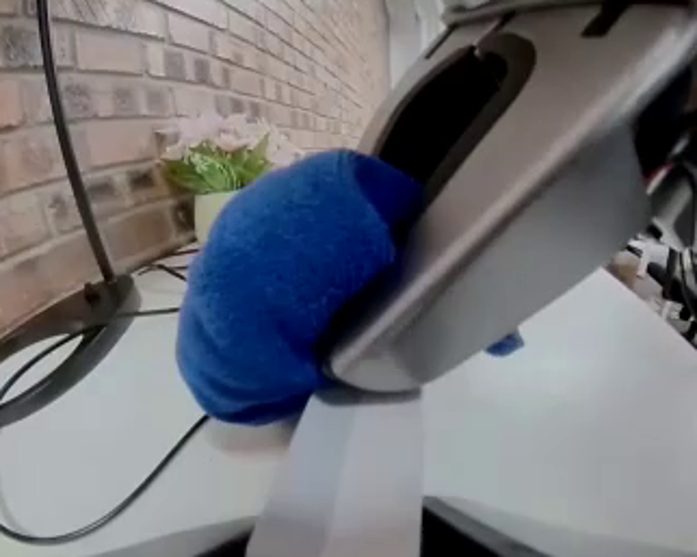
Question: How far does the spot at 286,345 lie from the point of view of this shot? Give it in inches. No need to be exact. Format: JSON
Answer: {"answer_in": 3}

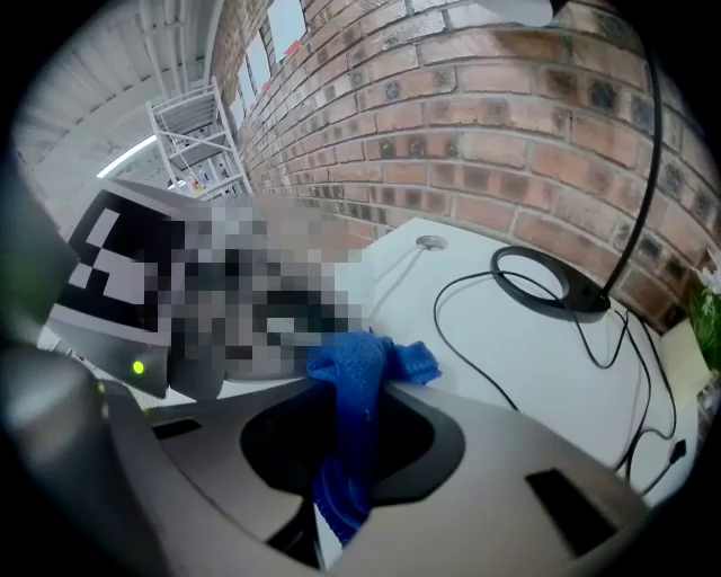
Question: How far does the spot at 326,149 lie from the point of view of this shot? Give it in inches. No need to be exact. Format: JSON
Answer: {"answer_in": 18}

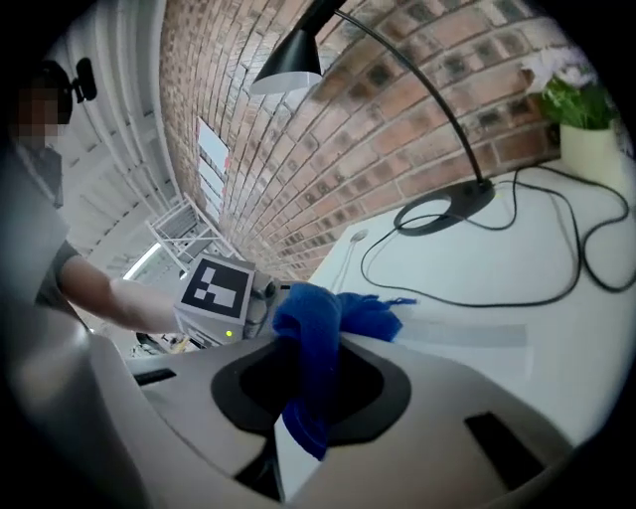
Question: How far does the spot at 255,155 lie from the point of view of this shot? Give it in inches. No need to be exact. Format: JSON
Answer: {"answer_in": 20}

